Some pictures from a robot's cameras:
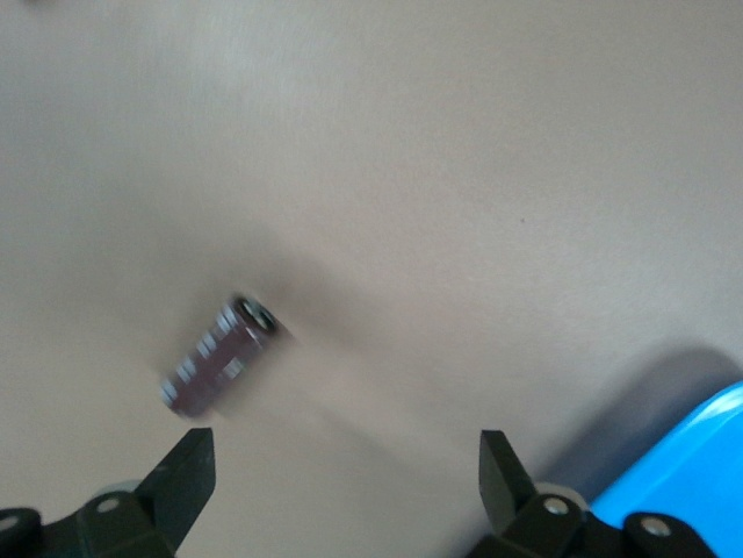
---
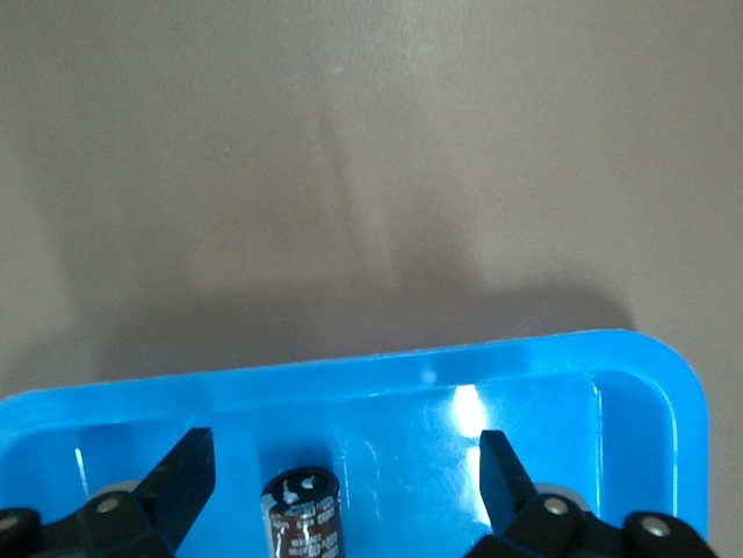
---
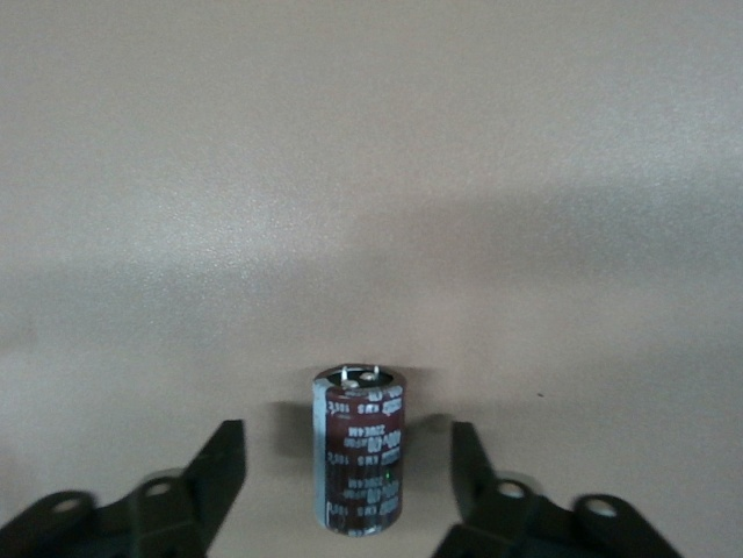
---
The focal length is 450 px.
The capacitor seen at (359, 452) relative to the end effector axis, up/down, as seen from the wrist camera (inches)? 0.6 in up
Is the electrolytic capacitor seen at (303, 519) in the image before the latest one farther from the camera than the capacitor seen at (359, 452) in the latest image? yes
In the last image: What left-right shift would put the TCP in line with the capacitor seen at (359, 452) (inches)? 0.2 in right
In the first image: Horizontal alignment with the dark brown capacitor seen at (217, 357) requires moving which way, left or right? left
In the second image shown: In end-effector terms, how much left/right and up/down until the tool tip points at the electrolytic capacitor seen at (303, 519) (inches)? 0.6 in left, 0.8 in down
